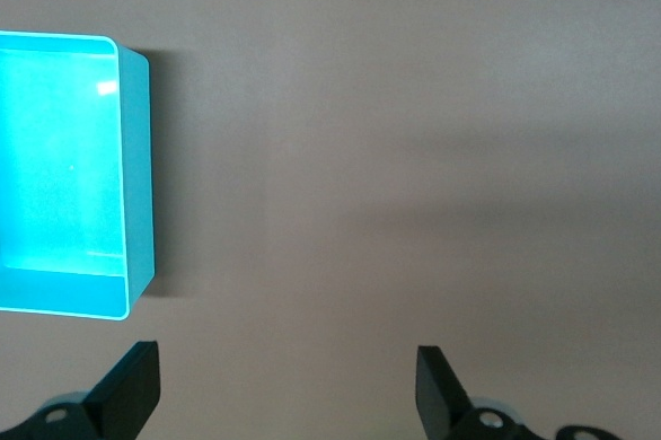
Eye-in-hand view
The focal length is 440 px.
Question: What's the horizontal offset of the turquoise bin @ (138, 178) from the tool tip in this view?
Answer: Left: 20.4 cm.

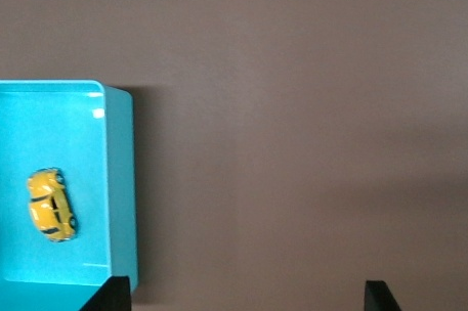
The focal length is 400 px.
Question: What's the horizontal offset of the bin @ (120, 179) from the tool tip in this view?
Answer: Left: 19.7 cm.

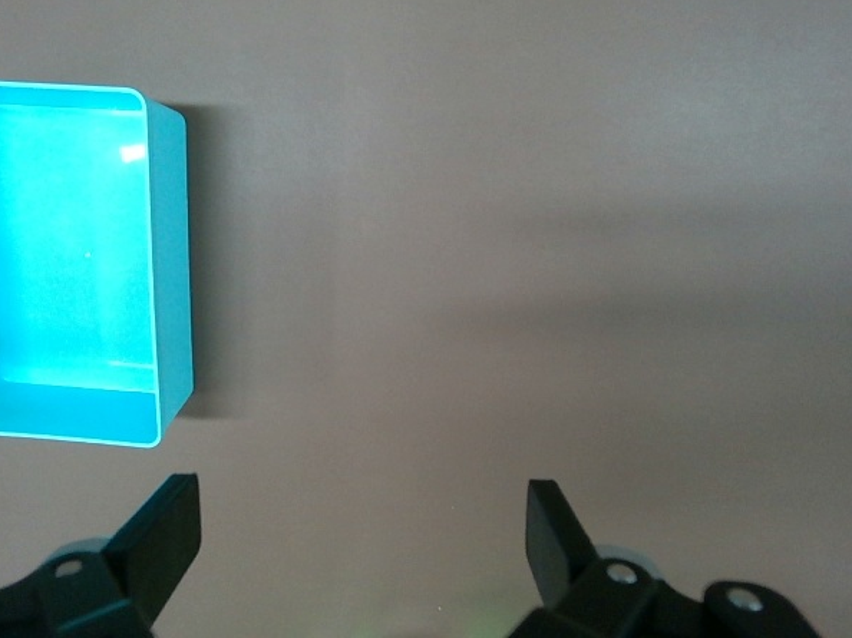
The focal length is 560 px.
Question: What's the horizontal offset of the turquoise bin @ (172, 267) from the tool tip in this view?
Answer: Left: 20.5 cm.

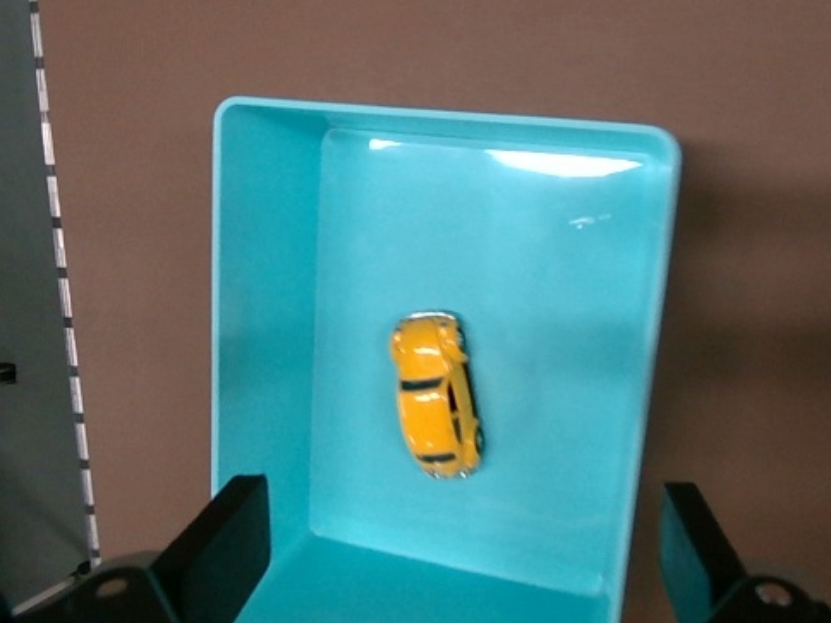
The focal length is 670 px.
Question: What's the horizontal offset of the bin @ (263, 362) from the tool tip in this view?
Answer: Left: 14.5 cm.

